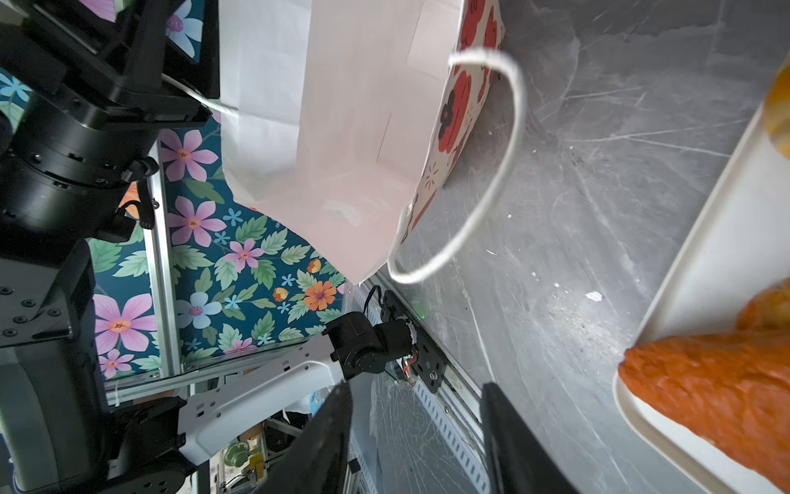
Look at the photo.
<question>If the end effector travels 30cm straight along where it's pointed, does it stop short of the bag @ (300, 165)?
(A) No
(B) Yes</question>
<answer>(A)</answer>
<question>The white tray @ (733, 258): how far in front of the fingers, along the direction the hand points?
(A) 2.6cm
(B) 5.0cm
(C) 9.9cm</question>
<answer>(C)</answer>
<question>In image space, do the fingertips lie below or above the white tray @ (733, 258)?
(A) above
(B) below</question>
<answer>(B)</answer>
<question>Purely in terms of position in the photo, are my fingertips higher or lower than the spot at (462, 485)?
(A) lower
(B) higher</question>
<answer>(B)</answer>
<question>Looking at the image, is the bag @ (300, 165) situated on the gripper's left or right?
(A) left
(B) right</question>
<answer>(A)</answer>
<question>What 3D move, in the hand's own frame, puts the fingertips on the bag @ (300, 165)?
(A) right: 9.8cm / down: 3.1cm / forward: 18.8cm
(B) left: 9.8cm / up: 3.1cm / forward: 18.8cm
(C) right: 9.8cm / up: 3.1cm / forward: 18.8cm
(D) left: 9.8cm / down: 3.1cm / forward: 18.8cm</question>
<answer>(B)</answer>
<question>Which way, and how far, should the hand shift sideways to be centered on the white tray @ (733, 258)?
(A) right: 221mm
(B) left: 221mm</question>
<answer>(A)</answer>
